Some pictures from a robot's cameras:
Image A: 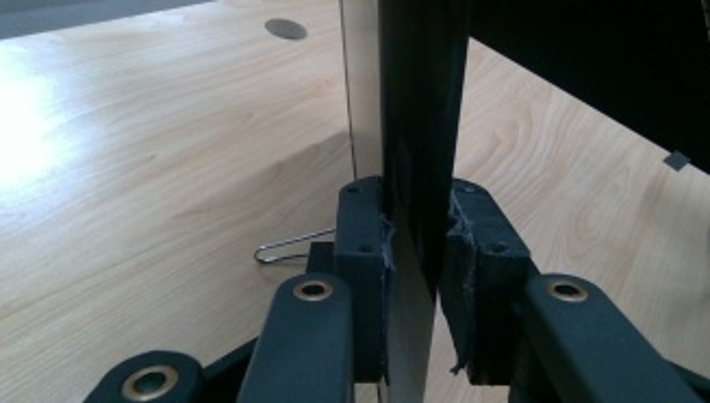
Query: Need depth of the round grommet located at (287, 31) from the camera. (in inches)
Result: 21.3
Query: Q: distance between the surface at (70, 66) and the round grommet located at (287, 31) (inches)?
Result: 9.1
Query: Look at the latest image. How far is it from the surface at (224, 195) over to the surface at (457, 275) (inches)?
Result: 10.9
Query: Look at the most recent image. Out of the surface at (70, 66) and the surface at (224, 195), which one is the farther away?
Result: surface at (70, 66)
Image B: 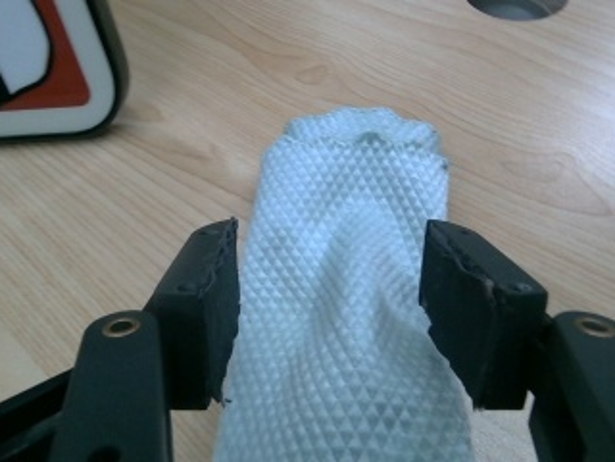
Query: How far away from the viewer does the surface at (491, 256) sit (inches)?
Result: 3.2
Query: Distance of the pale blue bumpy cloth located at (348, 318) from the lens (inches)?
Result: 3.4
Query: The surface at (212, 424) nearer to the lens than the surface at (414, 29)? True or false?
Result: True
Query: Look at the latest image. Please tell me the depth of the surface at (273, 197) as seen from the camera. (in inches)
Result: 4.6
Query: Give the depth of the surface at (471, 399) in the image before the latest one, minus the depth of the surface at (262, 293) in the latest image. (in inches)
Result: 6.8
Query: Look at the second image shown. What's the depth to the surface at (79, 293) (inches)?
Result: 5.4
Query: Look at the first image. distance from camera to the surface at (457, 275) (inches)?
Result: 3.4
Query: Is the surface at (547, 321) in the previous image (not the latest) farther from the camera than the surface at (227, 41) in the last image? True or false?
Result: False
